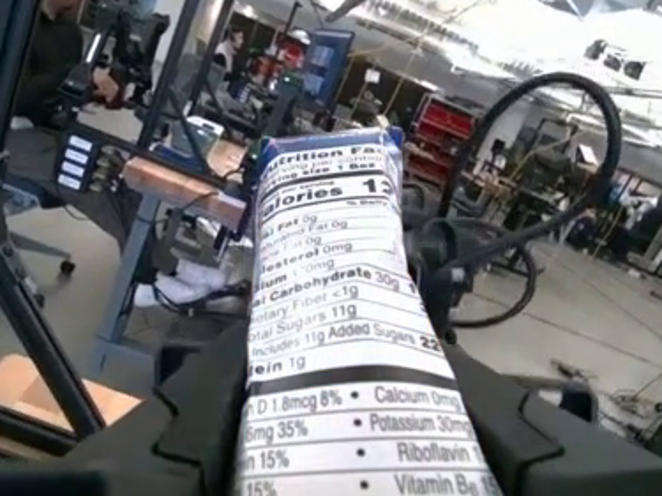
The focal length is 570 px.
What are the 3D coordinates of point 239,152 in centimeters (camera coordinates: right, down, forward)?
(-36.8, -37.7, 224.9)

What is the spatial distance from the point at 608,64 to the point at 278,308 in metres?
5.92

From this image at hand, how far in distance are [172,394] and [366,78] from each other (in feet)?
18.22

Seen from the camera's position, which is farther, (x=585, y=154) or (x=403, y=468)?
(x=585, y=154)

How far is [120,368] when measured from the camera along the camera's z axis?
190.2 cm

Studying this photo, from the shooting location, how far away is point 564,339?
486.4 cm

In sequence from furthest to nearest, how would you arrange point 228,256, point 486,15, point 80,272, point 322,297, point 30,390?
point 486,15 > point 228,256 > point 80,272 > point 30,390 > point 322,297

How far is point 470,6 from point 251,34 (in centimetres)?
194.1

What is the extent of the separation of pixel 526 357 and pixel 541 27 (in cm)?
295.1

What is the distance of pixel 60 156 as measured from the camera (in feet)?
5.61

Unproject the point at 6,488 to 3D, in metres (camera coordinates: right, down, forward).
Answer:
(-0.019, 0.014, 0.032)

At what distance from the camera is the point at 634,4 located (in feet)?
15.76

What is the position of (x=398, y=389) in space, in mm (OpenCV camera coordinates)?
(9, 19, 77)

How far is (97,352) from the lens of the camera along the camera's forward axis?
6.087 ft

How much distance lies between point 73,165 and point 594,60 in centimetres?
494.7

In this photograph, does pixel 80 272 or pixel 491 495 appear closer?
pixel 491 495

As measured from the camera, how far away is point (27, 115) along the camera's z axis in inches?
77.79

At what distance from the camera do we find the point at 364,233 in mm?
102

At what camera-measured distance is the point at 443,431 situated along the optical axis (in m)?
0.07

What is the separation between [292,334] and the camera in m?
0.09

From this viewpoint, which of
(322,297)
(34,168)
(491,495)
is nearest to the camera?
(491,495)

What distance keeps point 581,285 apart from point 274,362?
19.627 feet
